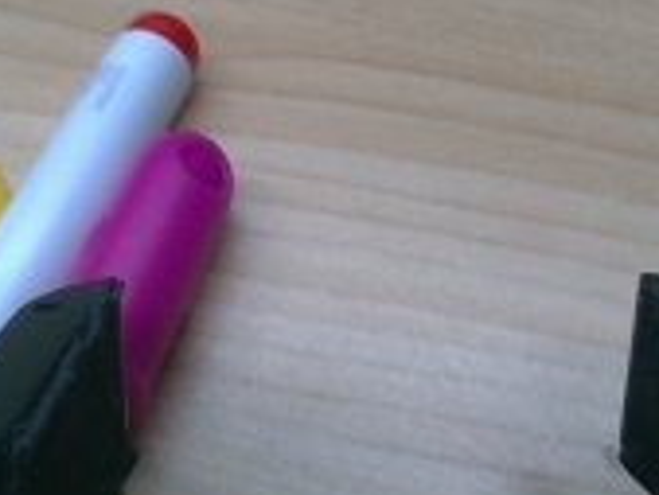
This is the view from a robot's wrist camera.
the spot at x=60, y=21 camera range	0.169 m
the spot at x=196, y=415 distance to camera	0.120 m
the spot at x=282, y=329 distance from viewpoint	0.129 m
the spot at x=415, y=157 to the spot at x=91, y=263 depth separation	0.036 m
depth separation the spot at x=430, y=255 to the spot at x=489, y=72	0.026 m
